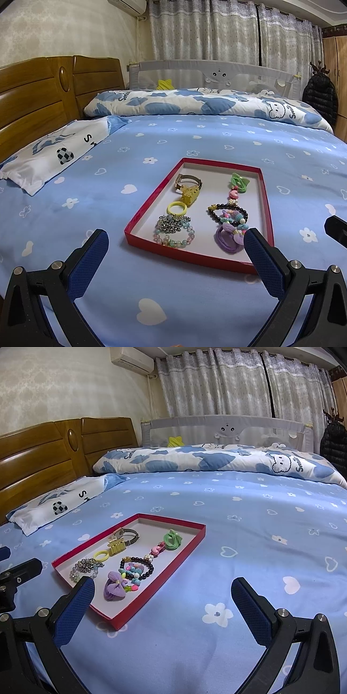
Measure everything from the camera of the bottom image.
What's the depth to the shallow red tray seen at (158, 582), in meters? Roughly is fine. 0.23 meters
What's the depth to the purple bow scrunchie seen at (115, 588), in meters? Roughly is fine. 0.21 meters
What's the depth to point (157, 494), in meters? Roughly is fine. 0.66 meters
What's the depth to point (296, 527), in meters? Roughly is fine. 0.36 meters
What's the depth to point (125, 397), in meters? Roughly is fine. 1.50 meters
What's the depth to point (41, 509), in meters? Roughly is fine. 0.53 meters
